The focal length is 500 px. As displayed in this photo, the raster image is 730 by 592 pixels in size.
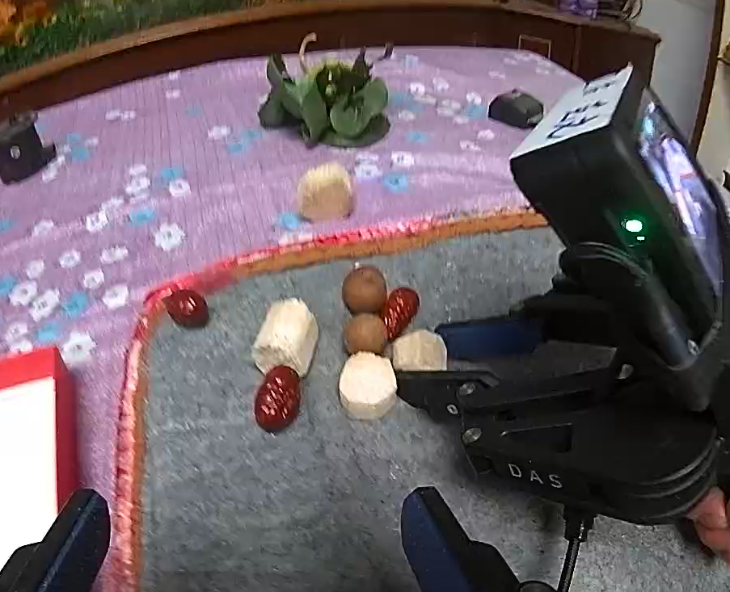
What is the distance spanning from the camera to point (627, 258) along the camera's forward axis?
0.104 meters

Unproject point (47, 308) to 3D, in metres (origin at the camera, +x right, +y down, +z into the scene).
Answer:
(-0.204, 0.004, 0.277)

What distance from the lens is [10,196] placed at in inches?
15.91

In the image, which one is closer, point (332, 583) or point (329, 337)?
point (332, 583)

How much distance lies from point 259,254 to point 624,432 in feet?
0.727

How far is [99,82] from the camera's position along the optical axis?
107.2 centimetres

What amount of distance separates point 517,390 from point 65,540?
14.5 cm

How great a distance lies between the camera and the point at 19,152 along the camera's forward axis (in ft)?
1.348

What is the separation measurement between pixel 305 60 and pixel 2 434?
571 mm

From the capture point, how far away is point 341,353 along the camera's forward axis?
0.239 m

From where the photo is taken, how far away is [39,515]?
166 millimetres

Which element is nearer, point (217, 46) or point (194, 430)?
point (194, 430)

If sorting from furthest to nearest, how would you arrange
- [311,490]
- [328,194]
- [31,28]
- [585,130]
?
[31,28], [328,194], [311,490], [585,130]

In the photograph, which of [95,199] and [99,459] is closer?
[99,459]

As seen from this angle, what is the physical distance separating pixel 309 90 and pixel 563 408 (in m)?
0.343

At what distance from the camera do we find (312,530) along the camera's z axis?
17.4 cm

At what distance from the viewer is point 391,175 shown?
1.254 ft

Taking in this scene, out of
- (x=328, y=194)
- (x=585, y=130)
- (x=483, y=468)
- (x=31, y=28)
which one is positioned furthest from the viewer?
(x=31, y=28)

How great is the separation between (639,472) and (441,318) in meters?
0.161

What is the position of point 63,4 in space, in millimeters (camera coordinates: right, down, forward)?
(-719, -810, 971)

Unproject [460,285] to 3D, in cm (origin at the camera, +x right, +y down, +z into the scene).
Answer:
(5.5, -0.7, 28.2)

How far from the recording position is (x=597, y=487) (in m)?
0.118

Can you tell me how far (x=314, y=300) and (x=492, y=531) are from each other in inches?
5.86
